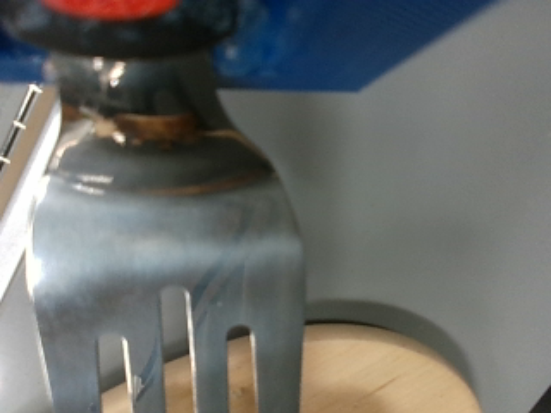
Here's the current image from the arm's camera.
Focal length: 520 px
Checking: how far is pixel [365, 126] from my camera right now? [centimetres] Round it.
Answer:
around 14 cm
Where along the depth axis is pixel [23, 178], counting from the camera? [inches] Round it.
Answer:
around 5 in
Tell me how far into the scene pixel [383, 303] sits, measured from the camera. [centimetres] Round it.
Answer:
around 16 cm
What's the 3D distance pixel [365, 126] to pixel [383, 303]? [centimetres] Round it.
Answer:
around 6 cm
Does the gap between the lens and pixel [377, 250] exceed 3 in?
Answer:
yes
